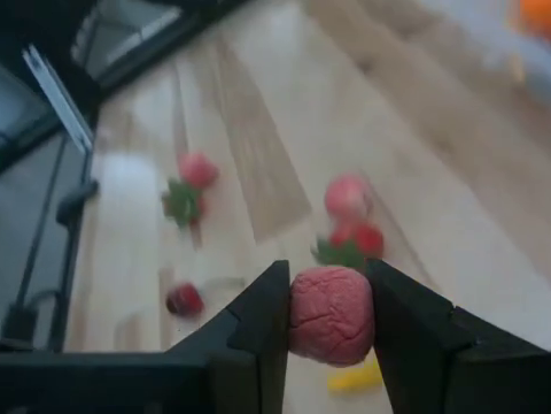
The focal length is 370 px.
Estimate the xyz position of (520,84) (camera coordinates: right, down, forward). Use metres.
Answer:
(0.158, -0.079, 0.233)

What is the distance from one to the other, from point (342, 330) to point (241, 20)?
50.9 cm

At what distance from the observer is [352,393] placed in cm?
18.1

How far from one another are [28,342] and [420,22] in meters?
0.412

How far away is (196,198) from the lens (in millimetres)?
303

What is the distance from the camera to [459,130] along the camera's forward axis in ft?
0.778

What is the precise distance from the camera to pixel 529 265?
17.4cm

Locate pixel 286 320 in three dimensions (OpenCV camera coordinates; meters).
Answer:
(0.003, 0.026, 0.087)

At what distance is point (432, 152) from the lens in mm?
238

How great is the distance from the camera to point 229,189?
0.318 metres

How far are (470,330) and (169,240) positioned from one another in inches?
11.14

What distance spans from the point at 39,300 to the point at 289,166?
25.1 centimetres

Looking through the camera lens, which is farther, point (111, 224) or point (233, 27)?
point (233, 27)

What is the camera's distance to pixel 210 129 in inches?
15.20

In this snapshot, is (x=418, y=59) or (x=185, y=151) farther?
(x=185, y=151)

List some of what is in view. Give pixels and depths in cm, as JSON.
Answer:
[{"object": "pink toy raspberry", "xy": [331, 316], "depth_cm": 9.0}]

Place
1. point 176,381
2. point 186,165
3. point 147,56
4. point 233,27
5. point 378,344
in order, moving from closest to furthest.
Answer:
point 176,381, point 378,344, point 186,165, point 233,27, point 147,56

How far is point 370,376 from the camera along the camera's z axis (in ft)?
0.570
